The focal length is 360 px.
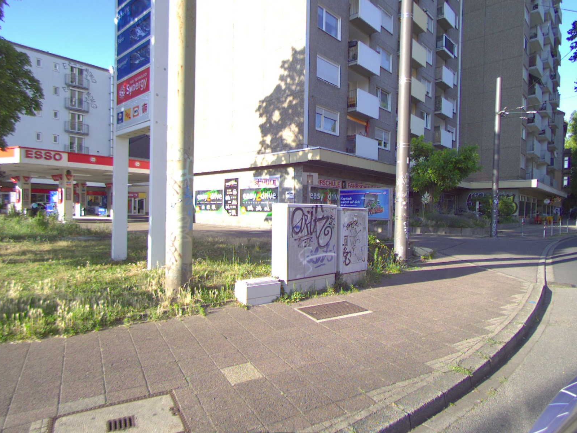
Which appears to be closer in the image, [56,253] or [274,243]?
[274,243]

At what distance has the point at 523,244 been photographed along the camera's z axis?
51.5ft

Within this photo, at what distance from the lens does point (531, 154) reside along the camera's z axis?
38.2 meters

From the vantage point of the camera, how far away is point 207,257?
25.6 feet

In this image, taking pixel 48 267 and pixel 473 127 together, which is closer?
pixel 48 267

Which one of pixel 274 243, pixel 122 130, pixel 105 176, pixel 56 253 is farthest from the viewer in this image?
pixel 105 176

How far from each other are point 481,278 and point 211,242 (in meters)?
7.00

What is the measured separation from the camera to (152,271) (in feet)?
20.5

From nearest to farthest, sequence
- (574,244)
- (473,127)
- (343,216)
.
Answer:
(343,216) < (574,244) < (473,127)

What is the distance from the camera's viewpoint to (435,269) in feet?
27.0

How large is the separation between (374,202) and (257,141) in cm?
1227

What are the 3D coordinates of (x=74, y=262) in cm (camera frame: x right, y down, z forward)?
(-416, 86, 692)

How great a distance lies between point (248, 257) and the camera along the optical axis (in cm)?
776

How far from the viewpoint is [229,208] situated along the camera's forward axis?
76.8 feet

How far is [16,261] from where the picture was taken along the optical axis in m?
7.23

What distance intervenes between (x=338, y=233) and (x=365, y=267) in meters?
1.00

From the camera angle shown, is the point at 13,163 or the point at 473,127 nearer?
the point at 13,163

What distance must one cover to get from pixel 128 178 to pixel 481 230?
61.5 ft

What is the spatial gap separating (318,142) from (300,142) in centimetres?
141

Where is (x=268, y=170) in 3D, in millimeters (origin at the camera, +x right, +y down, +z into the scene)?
(-1177, -2620, 21034)

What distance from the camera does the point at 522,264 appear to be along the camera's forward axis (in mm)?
9933

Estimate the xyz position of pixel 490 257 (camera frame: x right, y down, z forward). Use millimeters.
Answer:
(6046, 1174, 10813)

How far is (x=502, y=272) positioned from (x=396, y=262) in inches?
97.3
